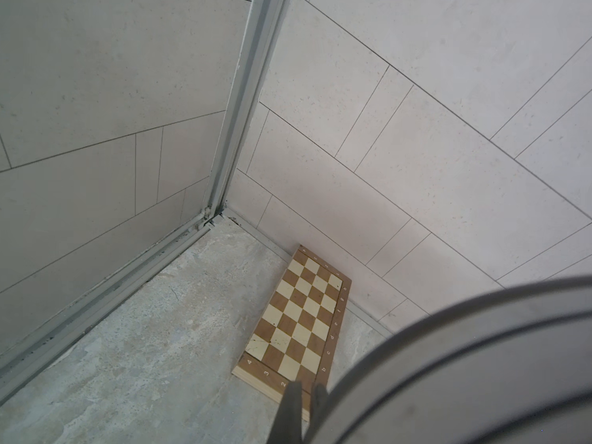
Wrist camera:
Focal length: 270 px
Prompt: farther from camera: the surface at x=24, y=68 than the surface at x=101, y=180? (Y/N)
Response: N

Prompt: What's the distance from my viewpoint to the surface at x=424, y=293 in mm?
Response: 463 mm

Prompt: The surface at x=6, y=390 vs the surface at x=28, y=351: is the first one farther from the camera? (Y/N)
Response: N

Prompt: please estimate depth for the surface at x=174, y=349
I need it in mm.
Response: 326 mm

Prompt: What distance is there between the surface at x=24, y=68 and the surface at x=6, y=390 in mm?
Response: 276 mm

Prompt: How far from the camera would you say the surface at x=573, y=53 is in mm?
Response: 272 mm

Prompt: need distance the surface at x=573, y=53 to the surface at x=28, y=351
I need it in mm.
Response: 646 mm

